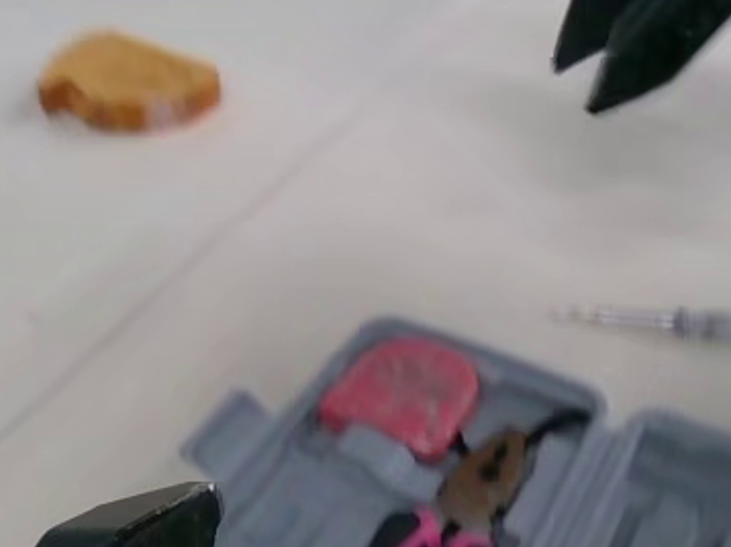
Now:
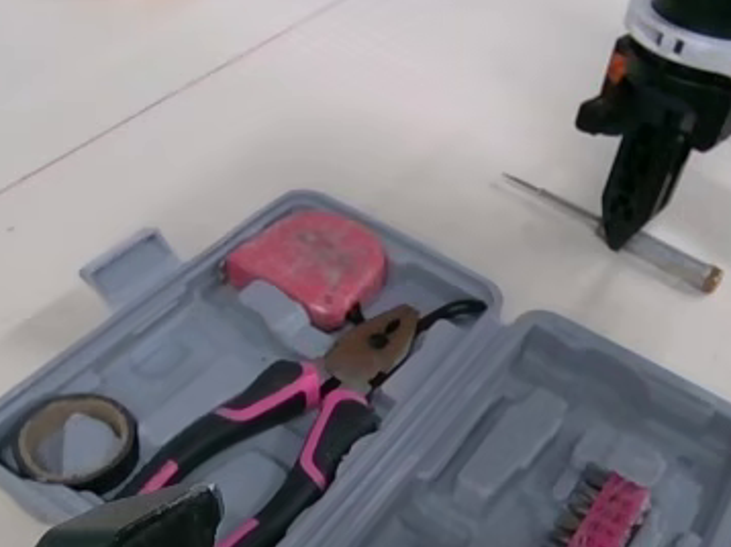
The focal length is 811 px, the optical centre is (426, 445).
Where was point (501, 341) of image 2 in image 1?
[617, 451]
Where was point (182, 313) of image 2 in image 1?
[284, 471]
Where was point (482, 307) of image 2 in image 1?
[587, 414]
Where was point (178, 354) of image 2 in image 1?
[288, 518]
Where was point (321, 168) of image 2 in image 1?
[388, 284]
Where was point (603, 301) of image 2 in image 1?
[706, 387]
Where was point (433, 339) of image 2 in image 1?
[546, 460]
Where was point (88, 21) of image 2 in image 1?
[132, 167]
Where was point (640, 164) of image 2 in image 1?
moved
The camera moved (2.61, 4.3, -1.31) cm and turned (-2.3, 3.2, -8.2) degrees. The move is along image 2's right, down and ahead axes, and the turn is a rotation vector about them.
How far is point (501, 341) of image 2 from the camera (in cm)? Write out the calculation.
Match in image 1: (617, 451)
Lens distortion: small
Corrected for the turn = (617, 451) rotated by (2.3, -3.2, 8.2) degrees = (569, 442)
Shift in y = 442 - 341 = 101 px
Pixels from centre = 442 - 445 = -3 px
Depth = (focal length × move down - pixels from centre × move ahead) / shift = (811 × 4.3 - (-3) × (-1.31)) / 101 = (3487.3 - 3.93) / 101 = 3483.37 / 101 = 34.5 cm
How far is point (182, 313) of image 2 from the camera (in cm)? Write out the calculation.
Match in image 1: (284, 471)
Lens distortion: small
Corrected for the turn = (284, 471) rotated by (2.3, -3.2, 8.2) degrees = (237, 415)
Shift in y = 415 - 313 = 102 px
Pixels from centre = 415 - 445 = -30 px
Depth = (focal length × move down - pixels from centre × move ahead) / shift = (811 × 4.3 - (-30) × (-1.31)) / 102 = (3487.3 - 39.3) / 102 = 3448 / 102 = 33.8 cm
